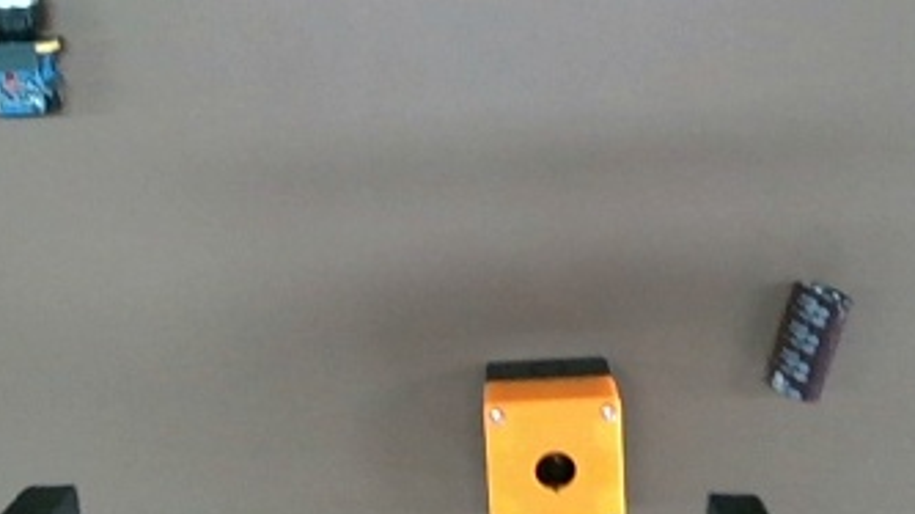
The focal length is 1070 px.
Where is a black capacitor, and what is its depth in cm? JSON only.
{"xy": [811, 322], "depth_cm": 59.5}
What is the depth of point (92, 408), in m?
0.626
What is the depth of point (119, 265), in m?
0.613
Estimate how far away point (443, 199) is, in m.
0.605
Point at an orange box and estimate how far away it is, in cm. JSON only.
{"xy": [556, 419], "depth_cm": 56.2}
